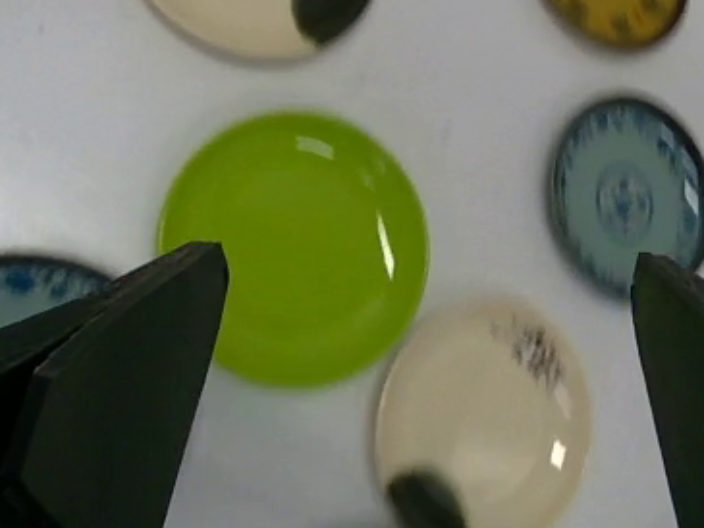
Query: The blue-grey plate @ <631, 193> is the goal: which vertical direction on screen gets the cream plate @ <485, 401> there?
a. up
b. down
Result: a
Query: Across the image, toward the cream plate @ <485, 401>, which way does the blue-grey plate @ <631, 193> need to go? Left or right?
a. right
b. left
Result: b
